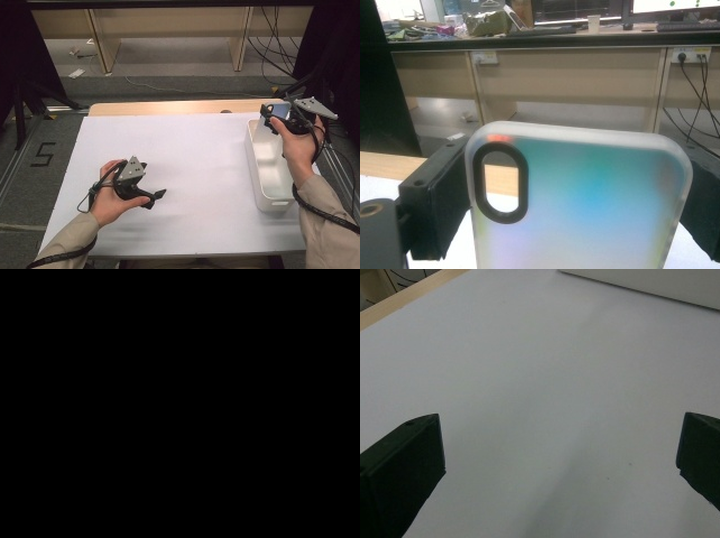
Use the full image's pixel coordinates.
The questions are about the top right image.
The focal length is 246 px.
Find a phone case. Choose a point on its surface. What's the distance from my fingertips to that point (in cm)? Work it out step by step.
Where the fingertips would meet: at (563, 148), depth ≈ 11.2 cm
Phone case: at (581, 201), depth ≈ 8.0 cm
Ahead = object depth - fingertip depth = 8.0 - 11.2 = -3.2 cm
Right of the fingertips ≈ 0.4 cm
Down from the fingertips ≈ 1.6 cm
Straight-line distance = sqrt(ahead^2 + right^2 + down^2) = sqrt((-3.2)^2 + 0.4^2 + 1.6^2) = 3.6 cm
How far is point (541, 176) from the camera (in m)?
0.08
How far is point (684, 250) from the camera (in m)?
0.29
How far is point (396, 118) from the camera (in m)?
1.36
